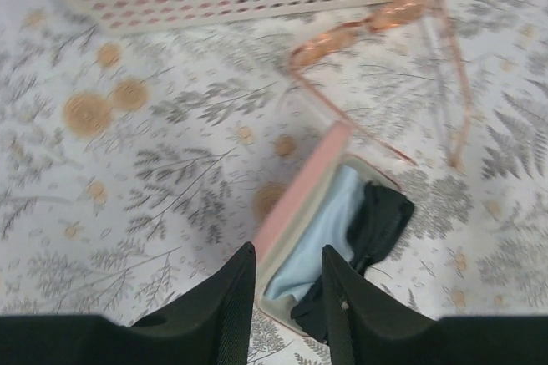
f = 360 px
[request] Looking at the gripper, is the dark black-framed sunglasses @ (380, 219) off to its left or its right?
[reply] The answer is right.
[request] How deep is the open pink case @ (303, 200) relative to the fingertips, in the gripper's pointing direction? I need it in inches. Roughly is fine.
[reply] I'd say 3 in.
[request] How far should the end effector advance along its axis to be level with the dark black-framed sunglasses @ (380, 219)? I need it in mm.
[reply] About 107 mm along the axis.
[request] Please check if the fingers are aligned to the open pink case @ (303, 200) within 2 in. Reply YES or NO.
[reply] NO
